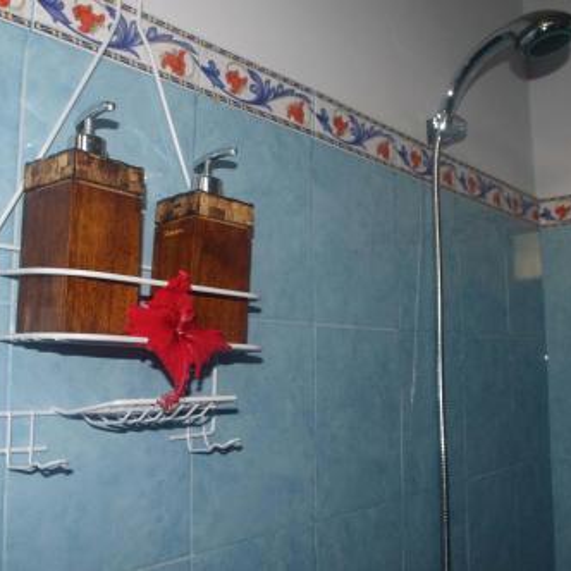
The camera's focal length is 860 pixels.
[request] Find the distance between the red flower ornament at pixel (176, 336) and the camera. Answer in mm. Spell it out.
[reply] Seven hundred sixty-seven millimetres.
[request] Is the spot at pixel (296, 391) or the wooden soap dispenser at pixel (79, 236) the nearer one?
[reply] The wooden soap dispenser at pixel (79, 236).
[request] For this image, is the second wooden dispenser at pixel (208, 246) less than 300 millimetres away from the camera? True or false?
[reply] False.
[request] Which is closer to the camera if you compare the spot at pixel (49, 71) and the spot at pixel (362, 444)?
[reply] The spot at pixel (49, 71).
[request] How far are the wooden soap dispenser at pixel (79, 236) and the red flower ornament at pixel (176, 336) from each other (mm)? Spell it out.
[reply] One hundred twenty-two millimetres.
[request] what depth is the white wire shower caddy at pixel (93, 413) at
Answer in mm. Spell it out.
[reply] Seven hundred eighty millimetres.
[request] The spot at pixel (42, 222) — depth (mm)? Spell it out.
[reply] Seven hundred fifty millimetres.
